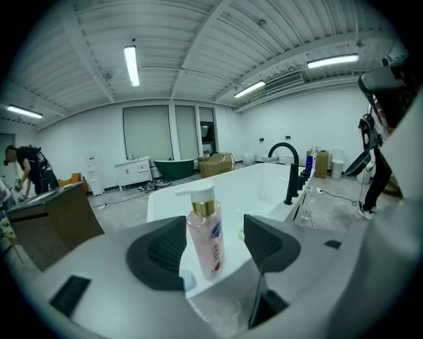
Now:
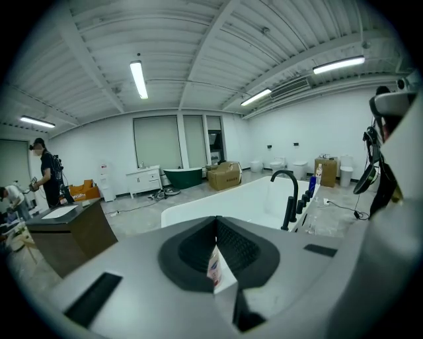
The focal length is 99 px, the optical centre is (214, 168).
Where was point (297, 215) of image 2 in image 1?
[298, 191]
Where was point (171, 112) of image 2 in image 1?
[163, 102]
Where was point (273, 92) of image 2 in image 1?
[266, 85]
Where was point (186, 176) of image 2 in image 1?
[177, 167]
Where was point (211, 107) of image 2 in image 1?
[204, 98]
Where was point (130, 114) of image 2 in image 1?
[120, 104]
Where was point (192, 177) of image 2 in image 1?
[183, 169]
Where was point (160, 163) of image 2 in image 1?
[151, 155]
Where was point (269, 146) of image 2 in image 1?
[262, 139]
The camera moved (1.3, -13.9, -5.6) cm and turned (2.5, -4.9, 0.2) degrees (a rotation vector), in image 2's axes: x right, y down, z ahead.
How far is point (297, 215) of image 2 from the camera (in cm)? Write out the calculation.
Match in image 1: (298, 191)
Lens distortion: too large to triangulate
Depth ≈ 49.9 cm
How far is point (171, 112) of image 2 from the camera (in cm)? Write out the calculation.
Match in image 1: (163, 102)
Lens distortion: too large to triangulate
Depth ≈ 309.5 cm
